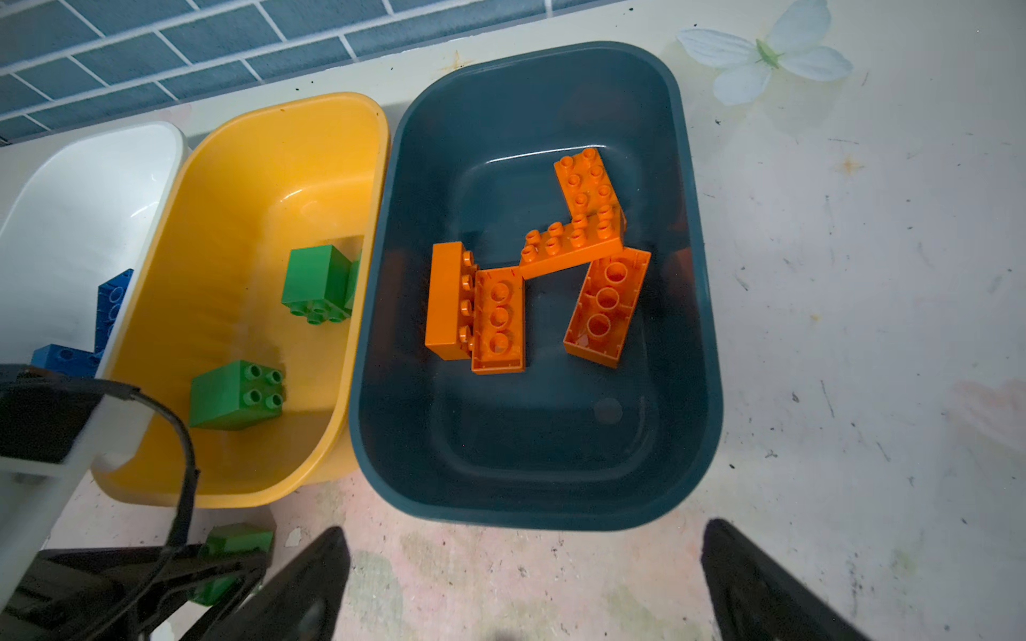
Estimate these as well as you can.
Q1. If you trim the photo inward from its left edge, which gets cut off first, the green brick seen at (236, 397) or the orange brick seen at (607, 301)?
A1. the green brick

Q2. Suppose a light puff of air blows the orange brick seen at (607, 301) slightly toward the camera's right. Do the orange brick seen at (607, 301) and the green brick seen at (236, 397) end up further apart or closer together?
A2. further apart

